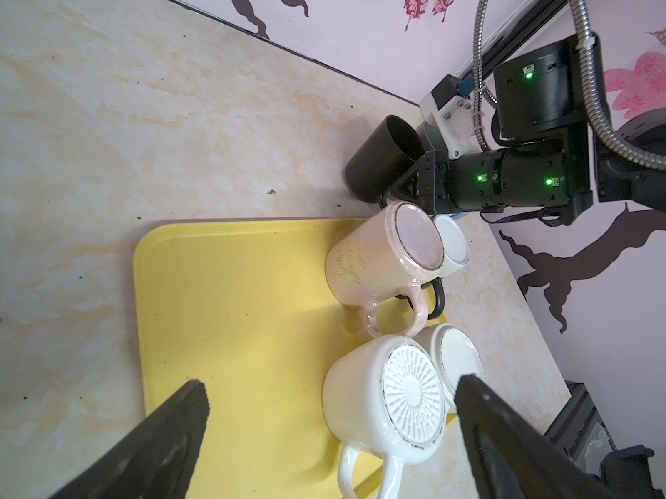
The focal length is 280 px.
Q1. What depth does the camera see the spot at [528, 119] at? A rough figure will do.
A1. about 0.23 m

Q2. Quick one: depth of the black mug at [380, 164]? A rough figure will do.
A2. about 0.39 m

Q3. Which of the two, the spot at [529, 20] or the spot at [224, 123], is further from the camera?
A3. the spot at [529, 20]

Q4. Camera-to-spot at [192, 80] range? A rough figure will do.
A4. about 0.35 m

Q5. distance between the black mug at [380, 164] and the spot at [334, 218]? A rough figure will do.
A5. about 0.10 m

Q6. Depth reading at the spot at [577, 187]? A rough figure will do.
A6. about 0.23 m

